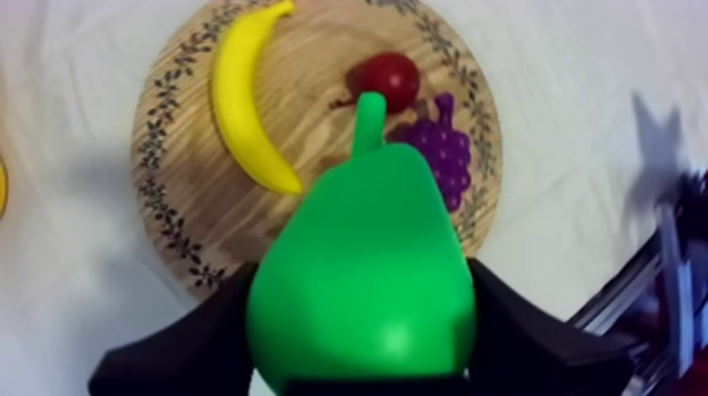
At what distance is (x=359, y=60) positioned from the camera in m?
0.353

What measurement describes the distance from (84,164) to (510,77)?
0.425 meters

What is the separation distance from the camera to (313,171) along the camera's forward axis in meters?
0.350

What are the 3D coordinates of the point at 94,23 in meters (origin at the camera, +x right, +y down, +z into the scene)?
(-0.248, -0.170, 0.305)

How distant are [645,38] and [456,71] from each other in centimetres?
34.0

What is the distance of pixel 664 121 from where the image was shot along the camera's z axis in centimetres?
44.7

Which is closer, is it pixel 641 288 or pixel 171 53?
pixel 171 53

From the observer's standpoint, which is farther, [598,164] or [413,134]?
[598,164]

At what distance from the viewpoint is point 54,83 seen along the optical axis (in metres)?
0.299

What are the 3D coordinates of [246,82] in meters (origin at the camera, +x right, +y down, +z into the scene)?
(-0.085, -0.093, 0.304)

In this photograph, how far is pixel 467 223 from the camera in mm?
376

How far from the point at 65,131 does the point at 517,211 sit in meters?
0.450

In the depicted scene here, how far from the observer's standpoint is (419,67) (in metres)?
0.366

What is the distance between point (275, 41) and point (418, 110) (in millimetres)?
143

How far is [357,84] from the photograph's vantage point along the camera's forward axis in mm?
341

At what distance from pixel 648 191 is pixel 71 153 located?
66.9cm

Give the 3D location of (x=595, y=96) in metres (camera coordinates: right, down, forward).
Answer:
(0.292, -0.126, 0.416)

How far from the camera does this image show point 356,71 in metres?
0.343

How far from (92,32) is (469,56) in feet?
1.222

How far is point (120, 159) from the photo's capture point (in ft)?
1.037

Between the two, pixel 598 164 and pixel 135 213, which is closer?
pixel 135 213
